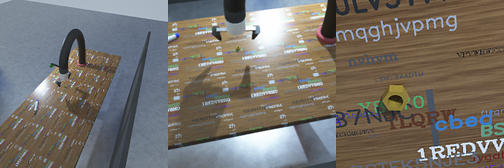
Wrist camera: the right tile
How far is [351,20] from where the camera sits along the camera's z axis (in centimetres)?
15.5

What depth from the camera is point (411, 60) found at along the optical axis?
169 mm

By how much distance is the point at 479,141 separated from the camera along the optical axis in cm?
20.5

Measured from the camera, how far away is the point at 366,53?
166 millimetres

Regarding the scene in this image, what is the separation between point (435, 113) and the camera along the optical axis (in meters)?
0.190

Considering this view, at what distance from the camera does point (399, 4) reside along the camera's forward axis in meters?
0.152

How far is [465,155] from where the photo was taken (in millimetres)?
211

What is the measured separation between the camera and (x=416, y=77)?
0.176 m

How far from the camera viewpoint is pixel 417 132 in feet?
0.649
